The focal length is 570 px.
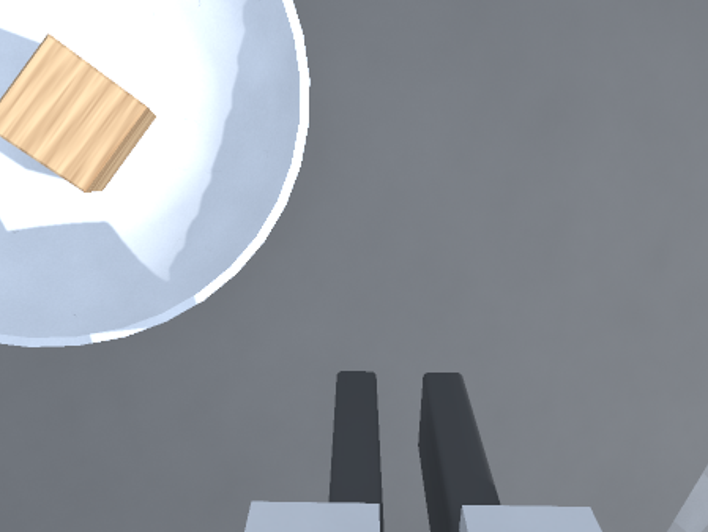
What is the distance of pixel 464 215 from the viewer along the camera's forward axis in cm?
25.2

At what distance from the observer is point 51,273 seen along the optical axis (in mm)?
198

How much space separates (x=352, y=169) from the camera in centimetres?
23.7

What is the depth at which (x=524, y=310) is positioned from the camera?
26.6cm

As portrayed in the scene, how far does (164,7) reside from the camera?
20.4 cm

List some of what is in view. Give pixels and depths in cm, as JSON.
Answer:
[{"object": "block", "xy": [70, 117], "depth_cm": 17.5}, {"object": "bowl", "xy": [166, 190], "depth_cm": 21.5}]

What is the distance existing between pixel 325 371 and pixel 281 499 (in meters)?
0.062

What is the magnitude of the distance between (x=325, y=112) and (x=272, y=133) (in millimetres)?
40

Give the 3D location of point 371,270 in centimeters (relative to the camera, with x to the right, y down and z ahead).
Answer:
(0.8, 0.2, 24.5)

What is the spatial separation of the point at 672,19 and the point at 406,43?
128 mm

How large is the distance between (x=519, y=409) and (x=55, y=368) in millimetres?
206

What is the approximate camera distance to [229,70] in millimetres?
206

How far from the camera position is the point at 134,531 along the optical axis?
0.781ft

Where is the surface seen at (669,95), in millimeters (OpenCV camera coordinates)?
(147, -79, 267)

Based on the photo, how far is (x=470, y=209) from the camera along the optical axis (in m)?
0.252
